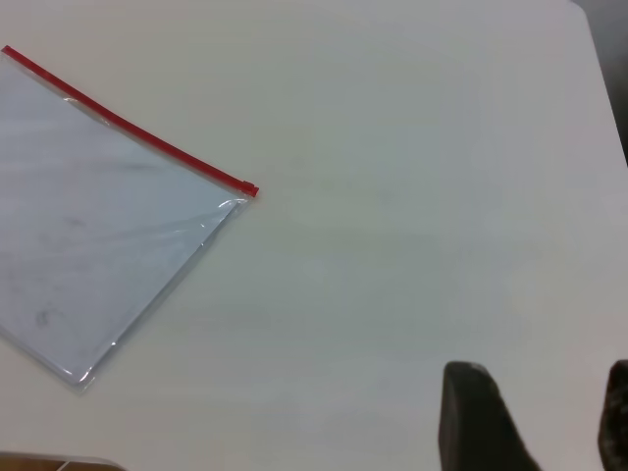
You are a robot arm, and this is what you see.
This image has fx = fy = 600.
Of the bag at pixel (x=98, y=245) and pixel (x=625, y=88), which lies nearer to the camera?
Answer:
the bag at pixel (x=98, y=245)
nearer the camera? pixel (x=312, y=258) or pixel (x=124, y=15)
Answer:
pixel (x=312, y=258)
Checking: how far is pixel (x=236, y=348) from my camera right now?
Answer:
19.3 inches
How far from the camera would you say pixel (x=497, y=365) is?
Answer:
19.1 inches
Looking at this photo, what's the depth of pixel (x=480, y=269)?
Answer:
20.9 inches
